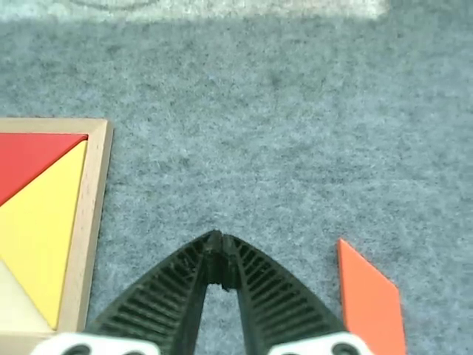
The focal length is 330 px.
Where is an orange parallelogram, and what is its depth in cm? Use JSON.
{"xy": [369, 303], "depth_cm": 15.4}
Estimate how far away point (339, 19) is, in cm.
20.5
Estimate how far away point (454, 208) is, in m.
0.172
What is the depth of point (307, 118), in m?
0.188
